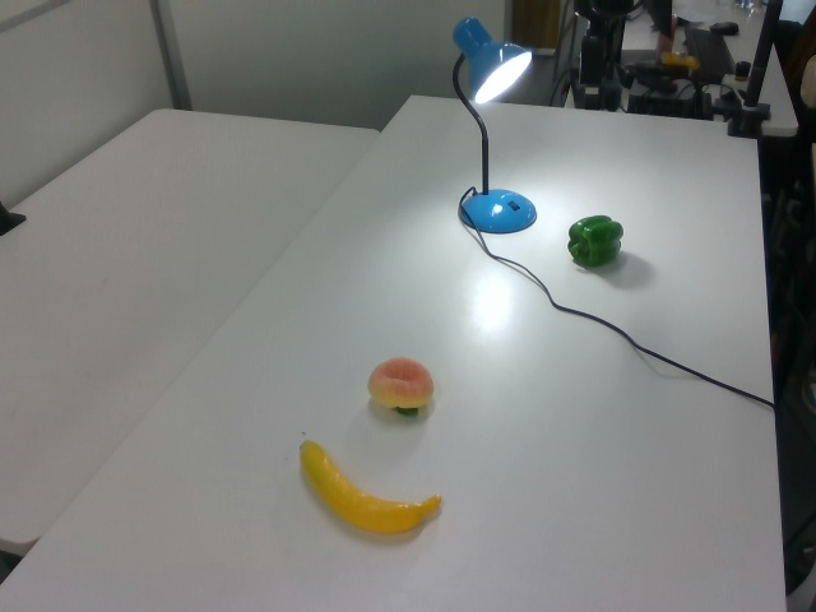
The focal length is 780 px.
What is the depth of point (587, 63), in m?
0.964
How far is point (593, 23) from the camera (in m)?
0.965
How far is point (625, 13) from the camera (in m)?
0.956
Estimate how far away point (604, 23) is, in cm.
96.0
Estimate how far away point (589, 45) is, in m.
0.952
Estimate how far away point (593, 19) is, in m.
0.962
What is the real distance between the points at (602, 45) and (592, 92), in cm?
7.1
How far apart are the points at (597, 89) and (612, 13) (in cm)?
9.3
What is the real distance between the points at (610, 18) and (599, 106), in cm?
11.1
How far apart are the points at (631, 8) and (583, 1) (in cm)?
6.0
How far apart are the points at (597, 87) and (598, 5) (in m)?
0.098
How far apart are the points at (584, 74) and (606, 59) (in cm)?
4.0
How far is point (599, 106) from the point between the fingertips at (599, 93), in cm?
5.0
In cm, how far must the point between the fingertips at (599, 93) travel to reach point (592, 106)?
5.5
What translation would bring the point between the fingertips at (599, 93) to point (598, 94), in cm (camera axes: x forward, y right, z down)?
-5.2, -1.4, 1.6
